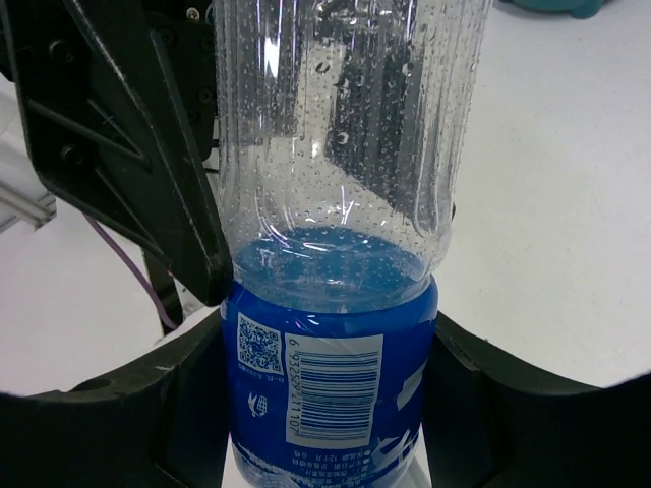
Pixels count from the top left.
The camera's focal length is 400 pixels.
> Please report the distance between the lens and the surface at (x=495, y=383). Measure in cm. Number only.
7.2
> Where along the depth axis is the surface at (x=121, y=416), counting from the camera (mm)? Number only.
61
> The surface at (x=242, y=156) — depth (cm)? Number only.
9.7
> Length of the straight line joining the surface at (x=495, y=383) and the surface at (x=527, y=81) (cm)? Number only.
55.1
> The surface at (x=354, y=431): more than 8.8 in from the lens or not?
nope
